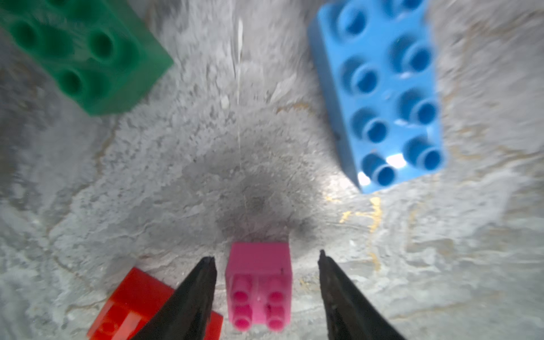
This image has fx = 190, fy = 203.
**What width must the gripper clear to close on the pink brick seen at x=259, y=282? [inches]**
1.2in wide.

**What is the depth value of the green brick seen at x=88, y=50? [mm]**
It's roughly 58mm from the lens.

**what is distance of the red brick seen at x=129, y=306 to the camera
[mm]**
Estimated at 97mm.

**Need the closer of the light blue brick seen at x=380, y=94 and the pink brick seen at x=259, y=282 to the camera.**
Pretty sure it's the light blue brick.

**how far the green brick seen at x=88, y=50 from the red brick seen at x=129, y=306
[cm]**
They're about 10.9cm apart.

